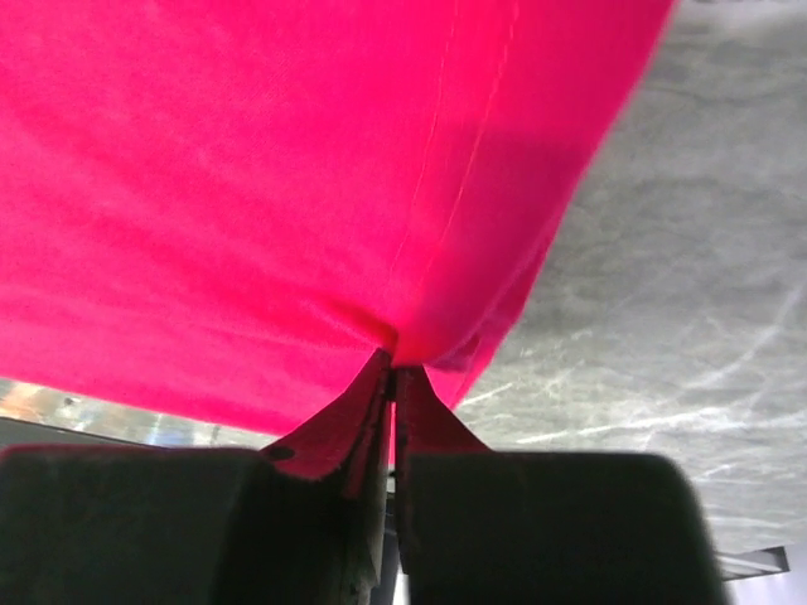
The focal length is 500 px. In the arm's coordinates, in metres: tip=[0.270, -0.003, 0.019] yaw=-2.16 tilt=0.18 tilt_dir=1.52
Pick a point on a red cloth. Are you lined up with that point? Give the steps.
Red cloth: at (256, 194)
Where the gripper would land: (399, 343)
Gap right in the picture ≈ -0.029 m
Gap up in the picture ≈ 0.059 m
Picture right, in the arm's axes = (cos(yaw), sin(yaw)) = (cos(-2.16), sin(-2.16)) = (-0.556, -0.831)
Picture up, in the arm's axes = (-sin(yaw), cos(yaw)) = (0.831, -0.556)
Move = gap right · picture right + gap up · picture up = -0.029 · (-0.556, -0.831) + 0.059 · (0.831, -0.556) = (0.065, -0.009) m
Target = tip + move = (0.270, -0.003) + (0.065, -0.009) = (0.335, -0.012) m
Distance to move = √(0.065² + (-0.009)²) = 0.066 m
Lined up (within 0.02 m)? 0.066 ≥ 0.02, so no
